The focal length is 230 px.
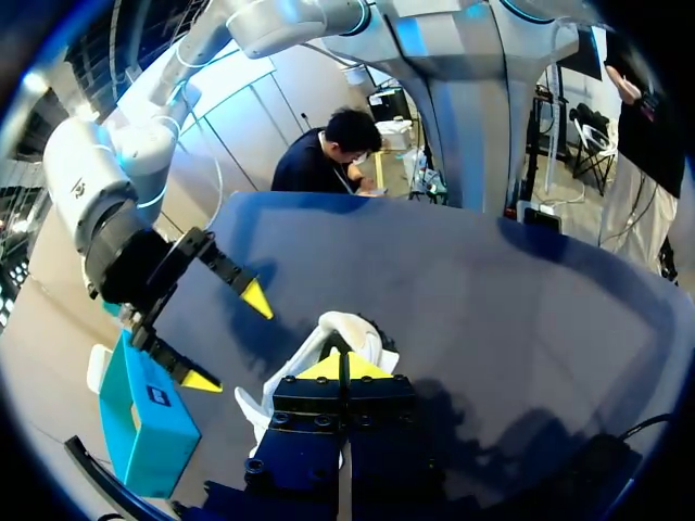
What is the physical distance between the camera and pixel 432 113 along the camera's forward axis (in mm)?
547

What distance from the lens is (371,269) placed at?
0.391m

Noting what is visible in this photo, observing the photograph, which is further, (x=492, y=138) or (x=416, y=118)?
(x=416, y=118)

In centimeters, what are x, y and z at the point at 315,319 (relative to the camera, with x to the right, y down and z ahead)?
(-5.0, 9.0, 37.4)

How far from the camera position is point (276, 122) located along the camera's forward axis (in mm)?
1896

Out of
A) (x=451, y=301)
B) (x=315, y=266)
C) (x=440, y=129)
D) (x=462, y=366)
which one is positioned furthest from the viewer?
(x=440, y=129)

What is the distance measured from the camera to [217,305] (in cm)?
49.5

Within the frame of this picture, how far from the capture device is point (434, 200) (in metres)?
1.023

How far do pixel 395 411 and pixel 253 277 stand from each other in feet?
0.565

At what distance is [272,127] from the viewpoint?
1.865 meters

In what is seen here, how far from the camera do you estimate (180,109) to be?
13.53 inches

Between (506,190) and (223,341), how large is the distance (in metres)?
0.917

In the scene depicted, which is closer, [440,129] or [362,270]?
[362,270]

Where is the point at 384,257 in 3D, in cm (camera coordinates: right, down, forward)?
(6.9, -1.4, 39.7)

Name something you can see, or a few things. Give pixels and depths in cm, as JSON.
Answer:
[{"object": "white shoe", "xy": [327, 331], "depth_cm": 25.1}]

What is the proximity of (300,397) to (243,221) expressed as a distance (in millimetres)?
715

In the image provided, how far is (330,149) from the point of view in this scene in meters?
0.912

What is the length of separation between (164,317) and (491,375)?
2.829 feet
